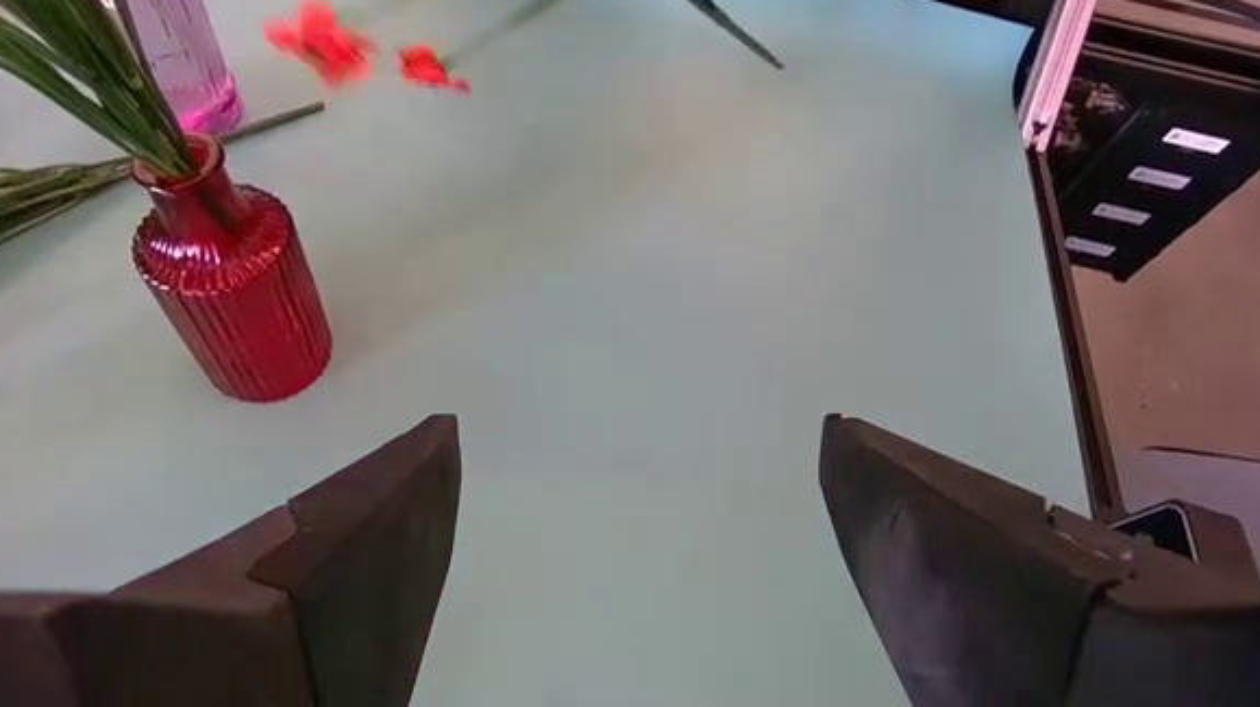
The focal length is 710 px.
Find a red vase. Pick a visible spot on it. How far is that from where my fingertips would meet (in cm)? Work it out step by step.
Where the fingertips would meet: at (648, 445), depth ≈ 11.0 cm
Red vase: at (216, 246), depth ≈ 25.9 cm
Forward = object depth - fingertip depth = 25.9 - 11.0 = 14.9 cm
Right of the fingertips ≈ -14.5 cm
Down from the fingertips ≈ -4.7 cm
Distance = √(forward² + right² + down²) = √(14.9² + (-14.5)² + (-4.7)²) = 21.3 cm
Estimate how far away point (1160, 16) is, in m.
0.586
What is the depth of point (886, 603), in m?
0.088
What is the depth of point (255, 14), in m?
0.489
